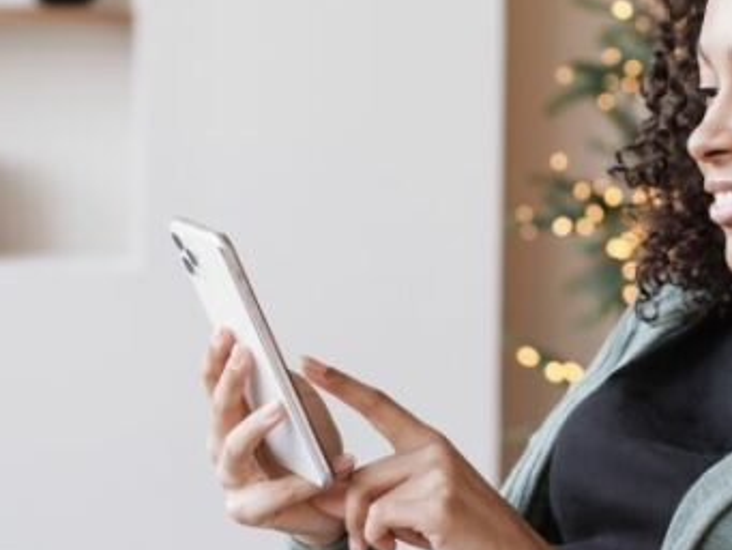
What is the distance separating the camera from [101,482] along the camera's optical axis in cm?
376

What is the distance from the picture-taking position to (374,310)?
3.72 meters

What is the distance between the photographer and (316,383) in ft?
4.99

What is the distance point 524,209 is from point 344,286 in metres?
0.45

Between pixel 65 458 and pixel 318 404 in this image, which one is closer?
pixel 318 404

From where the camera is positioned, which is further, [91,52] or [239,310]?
[91,52]

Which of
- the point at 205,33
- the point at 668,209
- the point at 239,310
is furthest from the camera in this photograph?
the point at 205,33

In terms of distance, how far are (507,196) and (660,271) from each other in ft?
7.07

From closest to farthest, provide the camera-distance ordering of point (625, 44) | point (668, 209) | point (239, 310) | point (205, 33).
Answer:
point (239, 310) → point (668, 209) → point (625, 44) → point (205, 33)

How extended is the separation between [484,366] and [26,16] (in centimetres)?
89

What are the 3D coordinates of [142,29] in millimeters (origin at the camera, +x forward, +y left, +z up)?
(3657, 339, 375)

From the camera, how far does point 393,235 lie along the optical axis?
12.2 feet

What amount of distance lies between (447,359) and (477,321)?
0.08 meters

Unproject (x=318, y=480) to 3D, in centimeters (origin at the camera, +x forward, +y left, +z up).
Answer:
(153, 3, -13)

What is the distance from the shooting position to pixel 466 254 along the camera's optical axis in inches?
146

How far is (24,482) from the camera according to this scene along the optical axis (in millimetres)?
3749

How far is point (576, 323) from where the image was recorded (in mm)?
3831

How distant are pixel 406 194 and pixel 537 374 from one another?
17.7 inches

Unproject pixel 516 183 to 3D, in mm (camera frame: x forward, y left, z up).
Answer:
(3899, -246, 150)

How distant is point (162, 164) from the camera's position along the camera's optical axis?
3675 mm

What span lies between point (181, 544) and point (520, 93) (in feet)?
2.98

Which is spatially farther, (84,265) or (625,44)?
(84,265)

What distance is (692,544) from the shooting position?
1.46 meters
